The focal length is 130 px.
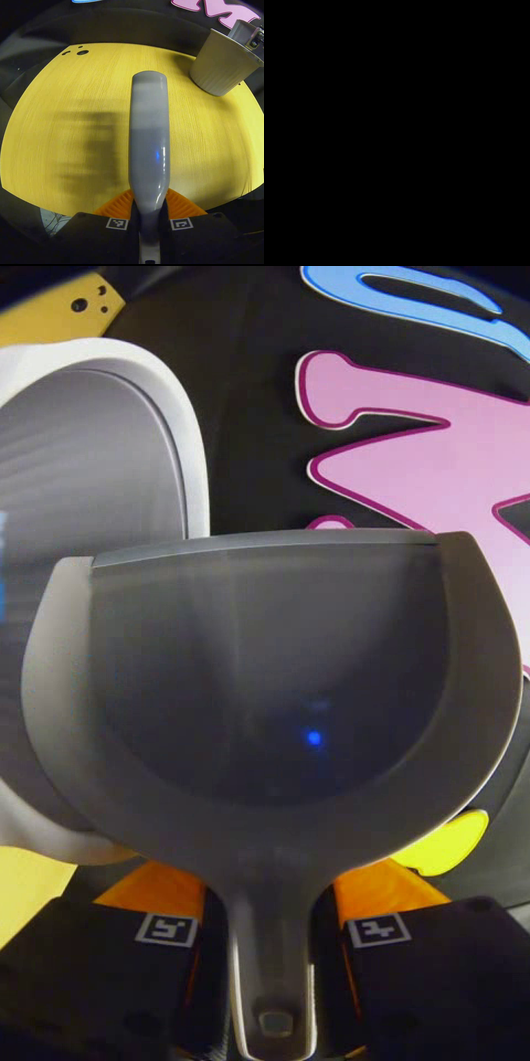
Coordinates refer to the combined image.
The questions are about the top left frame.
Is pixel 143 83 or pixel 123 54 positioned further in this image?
pixel 123 54

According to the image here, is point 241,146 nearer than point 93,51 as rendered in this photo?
Yes

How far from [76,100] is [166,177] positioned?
29.6 centimetres

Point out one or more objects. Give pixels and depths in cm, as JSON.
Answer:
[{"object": "yellow wooden desk", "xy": [65, 118], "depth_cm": 27.0}, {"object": "small broom", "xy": [149, 134], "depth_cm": 11.1}]

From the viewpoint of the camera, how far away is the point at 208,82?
1.042 ft

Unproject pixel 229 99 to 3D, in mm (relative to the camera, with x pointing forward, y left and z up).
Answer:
(365, -385, 153)

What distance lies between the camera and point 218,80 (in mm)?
281

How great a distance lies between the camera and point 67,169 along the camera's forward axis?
0.724 ft

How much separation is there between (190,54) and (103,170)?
2.258 feet

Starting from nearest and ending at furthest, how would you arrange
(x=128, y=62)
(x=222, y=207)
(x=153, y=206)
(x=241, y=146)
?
(x=153, y=206), (x=222, y=207), (x=241, y=146), (x=128, y=62)

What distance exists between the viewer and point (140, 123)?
114 mm

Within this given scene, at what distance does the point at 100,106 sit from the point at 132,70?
0.624ft

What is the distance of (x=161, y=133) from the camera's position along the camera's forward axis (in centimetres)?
11.1

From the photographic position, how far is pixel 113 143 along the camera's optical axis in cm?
25.4

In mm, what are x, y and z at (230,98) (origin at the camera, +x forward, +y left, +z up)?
(368, -391, 159)

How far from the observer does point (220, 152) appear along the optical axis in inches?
10.40

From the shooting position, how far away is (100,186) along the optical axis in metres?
0.214

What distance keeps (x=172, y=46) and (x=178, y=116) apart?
463 mm
